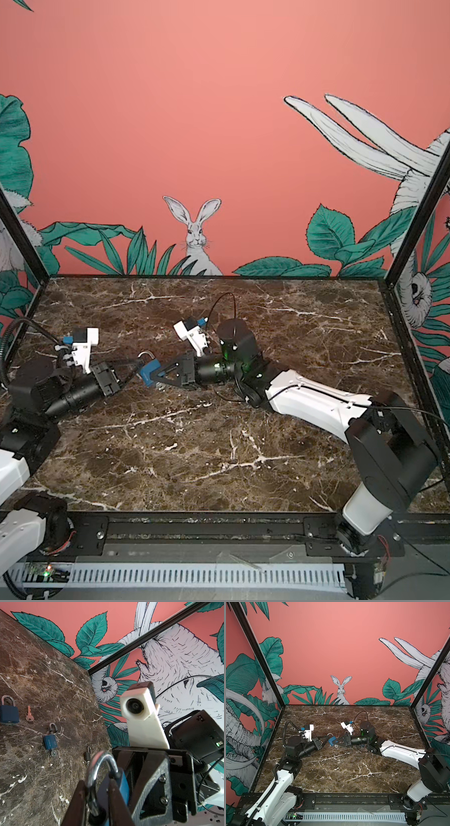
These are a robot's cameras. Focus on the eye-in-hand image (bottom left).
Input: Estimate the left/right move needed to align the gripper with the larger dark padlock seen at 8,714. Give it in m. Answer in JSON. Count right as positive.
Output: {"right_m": -0.193}
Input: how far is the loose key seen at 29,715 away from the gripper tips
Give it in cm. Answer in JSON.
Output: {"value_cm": 32.8}
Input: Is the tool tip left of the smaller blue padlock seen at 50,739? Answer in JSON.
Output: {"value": false}
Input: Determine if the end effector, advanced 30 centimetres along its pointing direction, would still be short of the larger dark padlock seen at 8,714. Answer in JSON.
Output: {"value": false}
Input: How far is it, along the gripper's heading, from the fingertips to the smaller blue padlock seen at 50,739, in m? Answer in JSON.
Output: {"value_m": 0.247}
